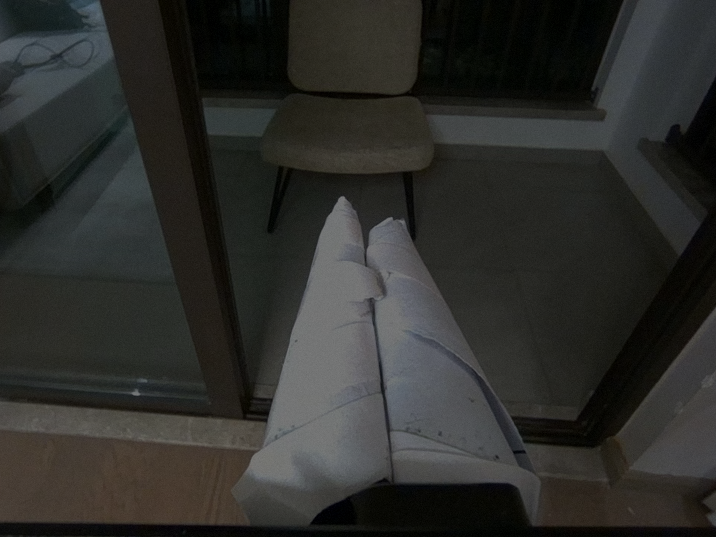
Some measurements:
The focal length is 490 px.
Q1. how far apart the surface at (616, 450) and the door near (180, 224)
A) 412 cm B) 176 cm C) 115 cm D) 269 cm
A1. C

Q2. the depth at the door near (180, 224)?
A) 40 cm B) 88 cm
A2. B

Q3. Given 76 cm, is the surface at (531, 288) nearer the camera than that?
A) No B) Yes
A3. A

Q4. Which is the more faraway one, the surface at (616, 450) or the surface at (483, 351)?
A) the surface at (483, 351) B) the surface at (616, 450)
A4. A

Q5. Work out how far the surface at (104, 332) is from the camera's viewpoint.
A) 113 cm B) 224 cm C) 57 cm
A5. A

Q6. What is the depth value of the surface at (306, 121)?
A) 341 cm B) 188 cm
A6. B

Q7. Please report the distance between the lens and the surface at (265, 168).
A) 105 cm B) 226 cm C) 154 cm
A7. B

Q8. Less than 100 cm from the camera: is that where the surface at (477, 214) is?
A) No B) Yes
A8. A

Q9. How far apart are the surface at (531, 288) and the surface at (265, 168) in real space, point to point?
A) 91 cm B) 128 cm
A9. B

